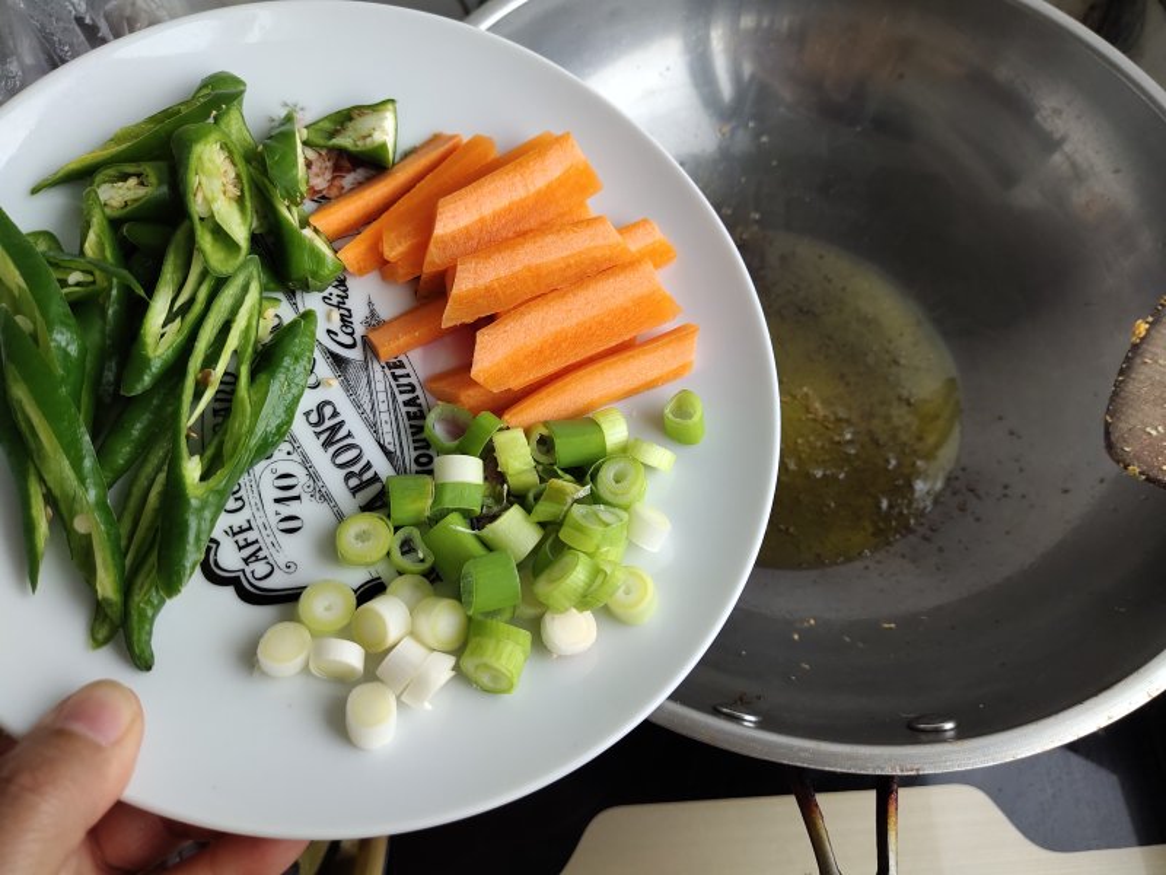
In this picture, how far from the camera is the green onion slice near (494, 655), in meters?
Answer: 0.310 meters
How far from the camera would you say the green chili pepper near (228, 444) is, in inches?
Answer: 12.5 inches
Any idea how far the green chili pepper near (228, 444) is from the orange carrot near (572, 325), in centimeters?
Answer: 9.2 centimeters
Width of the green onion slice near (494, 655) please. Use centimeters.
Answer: 1.5 centimeters
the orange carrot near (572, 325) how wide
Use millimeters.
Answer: 19 millimeters
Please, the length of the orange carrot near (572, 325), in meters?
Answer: 0.053 meters
